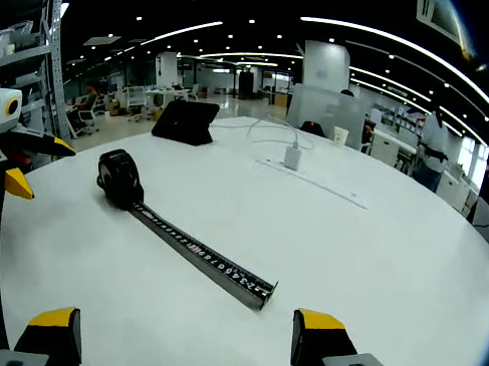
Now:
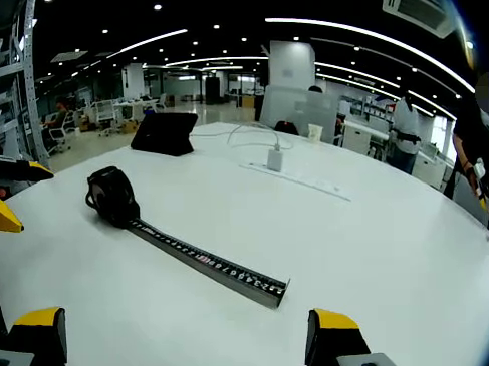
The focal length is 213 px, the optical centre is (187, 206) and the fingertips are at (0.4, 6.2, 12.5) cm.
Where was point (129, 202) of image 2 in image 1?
[133, 185]
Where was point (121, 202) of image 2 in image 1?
[127, 184]
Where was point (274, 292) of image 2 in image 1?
[259, 293]
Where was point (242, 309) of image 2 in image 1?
[223, 305]
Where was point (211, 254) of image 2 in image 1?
[203, 244]
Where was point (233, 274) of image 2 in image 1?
[221, 268]
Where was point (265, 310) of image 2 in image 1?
[248, 311]
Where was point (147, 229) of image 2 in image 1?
[147, 213]
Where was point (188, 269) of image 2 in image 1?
[179, 258]
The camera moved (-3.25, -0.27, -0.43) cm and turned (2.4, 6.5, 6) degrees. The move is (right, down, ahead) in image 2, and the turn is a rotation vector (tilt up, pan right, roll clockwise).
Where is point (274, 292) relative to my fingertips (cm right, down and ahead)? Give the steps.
Same point in image 1: (259, 293)
Lens distortion: too large to triangulate
Depth ≈ 19.2 cm
Right of the camera ≈ 8.9 cm
Down from the camera ≈ 8.7 cm
Offset = (right, down, depth) - fingertips = (8.9, 8.7, 19.2) - (0.4, 6.2, 12.5) = (8.5, 2.5, 6.7) cm
Would the fingertips close on that exact spot? no
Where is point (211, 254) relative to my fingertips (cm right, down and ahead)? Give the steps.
Same point in image 1: (203, 244)
Lens distortion: small
Corrected for the turn = (203, 244) rotated by (-2.4, -6.5, -6) degrees = (183, 253)
Shift in x = 183 - 211 = -28 px
Pixels from centre = 183 - 187 = -4 px
Depth = (focal length × move right - pixels from centre × move ahead) / shift = (213 × (-3.25) - (-4) × (-0.43)) / (-28) = (-692.25 - 1.72) / (-28) = -693.97 / (-28) = 24.8 cm
Right of the camera = (x - centre x) × depth / focal length = (211 - 187) × 24.8 / 213 = 2.8 cm
Down from the camera = (y - centre y) × depth / focal length = (254 - 206) × 24.8 / 213 = 5.6 cm
Offset = (right, down, depth) - fingertips = (2.8, 5.6, 24.8) - (0.4, 6.2, 12.5) = (2.4, -0.6, 12.3) cm
Would the fingertips close on that exact spot? no
